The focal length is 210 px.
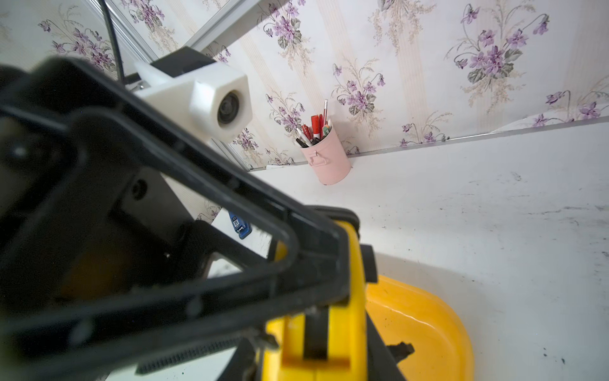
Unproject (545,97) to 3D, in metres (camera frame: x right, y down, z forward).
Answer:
(0.409, -0.146, 0.364)

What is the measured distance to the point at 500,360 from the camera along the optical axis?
0.224m

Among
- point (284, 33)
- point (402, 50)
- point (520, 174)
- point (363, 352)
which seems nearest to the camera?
point (363, 352)

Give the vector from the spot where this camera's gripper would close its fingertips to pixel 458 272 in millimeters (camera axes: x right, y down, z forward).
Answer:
(206, 54, 195)

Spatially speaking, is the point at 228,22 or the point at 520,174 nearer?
the point at 520,174

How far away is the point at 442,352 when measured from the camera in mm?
247

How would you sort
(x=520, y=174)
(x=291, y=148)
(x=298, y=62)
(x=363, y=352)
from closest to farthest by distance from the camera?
(x=363, y=352) → (x=520, y=174) → (x=298, y=62) → (x=291, y=148)

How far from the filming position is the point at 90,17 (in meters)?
0.554

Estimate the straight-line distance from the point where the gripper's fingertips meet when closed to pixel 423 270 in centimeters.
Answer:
28.3

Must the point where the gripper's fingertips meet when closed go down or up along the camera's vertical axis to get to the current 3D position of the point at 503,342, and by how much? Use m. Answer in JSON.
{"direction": "down", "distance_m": 0.103}

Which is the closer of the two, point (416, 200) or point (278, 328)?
point (278, 328)

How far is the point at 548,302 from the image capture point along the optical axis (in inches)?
9.18

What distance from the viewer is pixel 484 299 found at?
26.0 cm

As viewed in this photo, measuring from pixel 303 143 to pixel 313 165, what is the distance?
0.056 meters

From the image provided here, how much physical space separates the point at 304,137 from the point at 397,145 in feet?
0.762

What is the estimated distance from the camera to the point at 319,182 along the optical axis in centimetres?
56.7

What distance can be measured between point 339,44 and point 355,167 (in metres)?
0.250

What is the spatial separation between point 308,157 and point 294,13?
0.263 m

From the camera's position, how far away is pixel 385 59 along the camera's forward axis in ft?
1.361

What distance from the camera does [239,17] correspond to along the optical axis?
1.447 ft

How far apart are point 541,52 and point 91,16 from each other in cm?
97.6

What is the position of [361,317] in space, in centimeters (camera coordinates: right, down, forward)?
(1.6, 3.6, 6.4)

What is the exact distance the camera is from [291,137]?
0.650 m

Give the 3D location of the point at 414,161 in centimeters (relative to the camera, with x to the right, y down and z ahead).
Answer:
(23.0, -5.5, 45.3)

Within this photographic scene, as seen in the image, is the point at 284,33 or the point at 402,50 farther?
the point at 284,33

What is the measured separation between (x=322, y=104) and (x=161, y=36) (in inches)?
19.21

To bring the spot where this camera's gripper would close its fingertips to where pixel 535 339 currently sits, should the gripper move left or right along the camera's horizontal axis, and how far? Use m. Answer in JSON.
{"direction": "right", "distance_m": 0.237}
